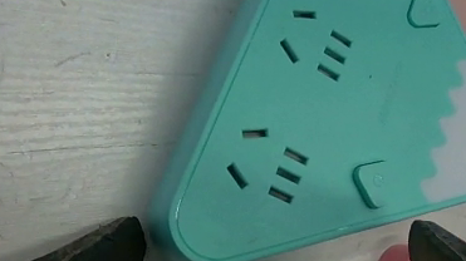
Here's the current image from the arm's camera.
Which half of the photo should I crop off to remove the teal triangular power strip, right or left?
right
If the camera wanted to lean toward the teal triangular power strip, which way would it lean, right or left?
right
